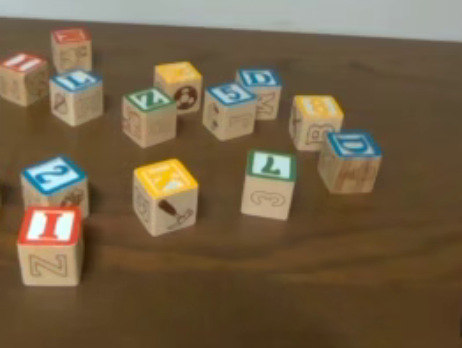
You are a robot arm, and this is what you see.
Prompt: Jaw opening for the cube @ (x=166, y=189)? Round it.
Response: 4 cm.

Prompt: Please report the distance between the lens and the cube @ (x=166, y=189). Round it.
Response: 33 cm.

